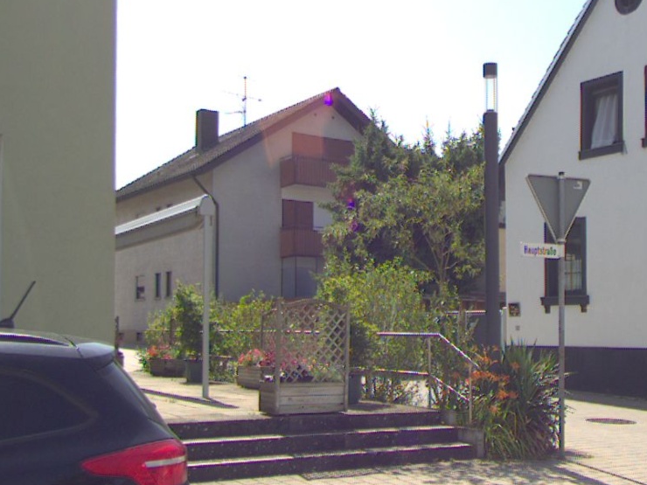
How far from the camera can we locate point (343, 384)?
10632mm

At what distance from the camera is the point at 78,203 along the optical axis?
7.47m

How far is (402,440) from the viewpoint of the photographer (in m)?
9.12

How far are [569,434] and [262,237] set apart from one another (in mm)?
25333

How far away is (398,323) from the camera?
11.6 m

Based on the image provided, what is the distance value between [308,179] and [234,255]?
13.9 ft

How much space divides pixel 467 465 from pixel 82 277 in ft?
13.6

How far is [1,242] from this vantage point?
23.5ft

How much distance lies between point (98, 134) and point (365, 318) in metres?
5.71

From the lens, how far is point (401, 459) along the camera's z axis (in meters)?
8.75

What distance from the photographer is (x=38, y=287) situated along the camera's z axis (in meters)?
7.29

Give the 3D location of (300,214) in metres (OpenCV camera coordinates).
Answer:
(-0.92, -1.08, 36.62)

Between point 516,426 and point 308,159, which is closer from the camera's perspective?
point 516,426

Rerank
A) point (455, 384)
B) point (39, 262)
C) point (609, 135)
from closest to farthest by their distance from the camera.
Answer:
point (39, 262)
point (455, 384)
point (609, 135)

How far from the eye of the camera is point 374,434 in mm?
9130

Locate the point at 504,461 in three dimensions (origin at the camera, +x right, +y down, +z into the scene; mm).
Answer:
(1900, 2208, 8771)

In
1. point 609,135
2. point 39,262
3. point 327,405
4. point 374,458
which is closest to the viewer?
point 39,262

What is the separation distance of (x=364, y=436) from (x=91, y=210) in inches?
143

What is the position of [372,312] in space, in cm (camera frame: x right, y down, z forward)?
(69, 95, 1197)

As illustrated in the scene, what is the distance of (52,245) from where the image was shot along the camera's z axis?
289 inches

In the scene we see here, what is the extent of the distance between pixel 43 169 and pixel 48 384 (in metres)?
4.37

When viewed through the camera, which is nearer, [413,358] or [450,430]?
[450,430]

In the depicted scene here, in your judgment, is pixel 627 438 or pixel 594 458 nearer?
pixel 594 458
